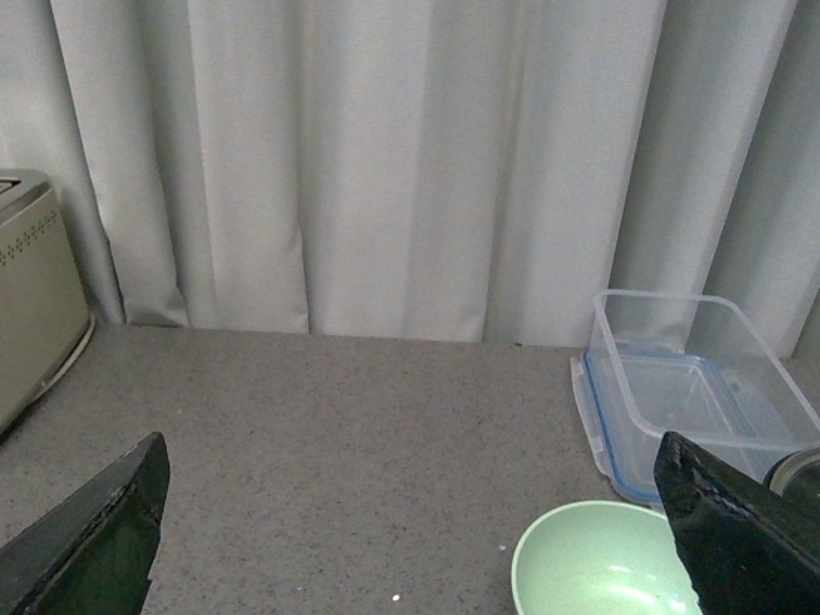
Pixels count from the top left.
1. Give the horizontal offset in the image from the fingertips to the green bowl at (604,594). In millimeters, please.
Roughly 153 mm right.
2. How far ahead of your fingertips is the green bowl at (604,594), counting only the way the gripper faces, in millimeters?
About 160 mm.
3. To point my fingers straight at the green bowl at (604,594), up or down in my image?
Down in the wrist-cam view.
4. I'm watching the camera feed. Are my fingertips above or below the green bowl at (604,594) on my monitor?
The fingertips appear above the green bowl at (604,594) in the picture.
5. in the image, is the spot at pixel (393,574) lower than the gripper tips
Yes.
